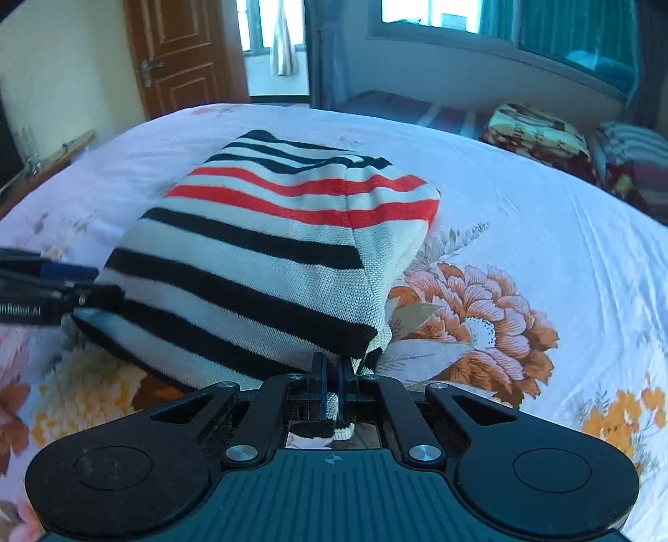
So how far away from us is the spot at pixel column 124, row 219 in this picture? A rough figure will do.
0.28 meters

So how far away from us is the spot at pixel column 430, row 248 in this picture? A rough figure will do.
0.23 meters

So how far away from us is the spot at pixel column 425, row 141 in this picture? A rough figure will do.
0.38 meters

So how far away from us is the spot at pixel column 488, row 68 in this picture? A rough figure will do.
1.22 meters

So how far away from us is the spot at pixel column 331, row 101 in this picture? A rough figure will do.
1.61 meters

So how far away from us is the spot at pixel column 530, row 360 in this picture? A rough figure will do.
0.16 meters

